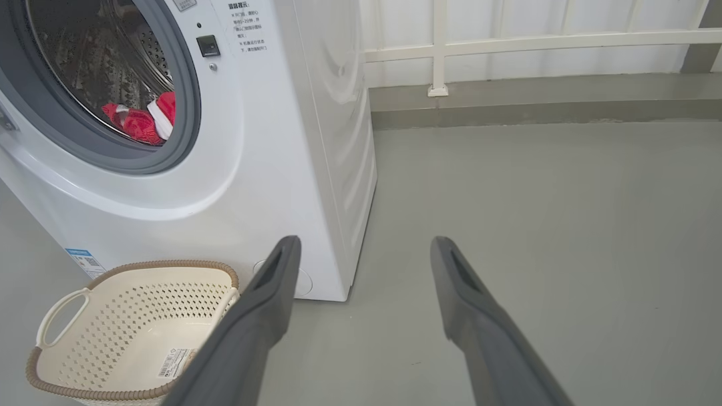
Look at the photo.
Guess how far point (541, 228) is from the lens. It's about 69.0 centimetres away.
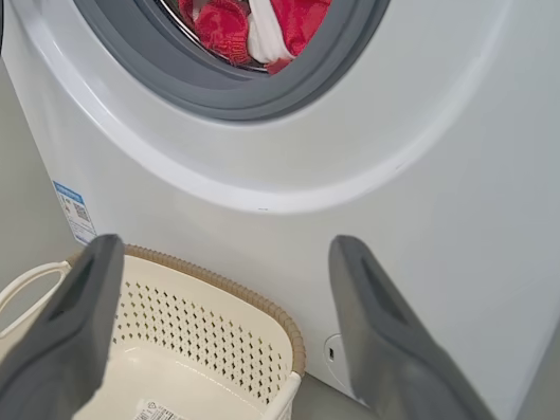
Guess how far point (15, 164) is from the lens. It's about 93.7 centimetres away.
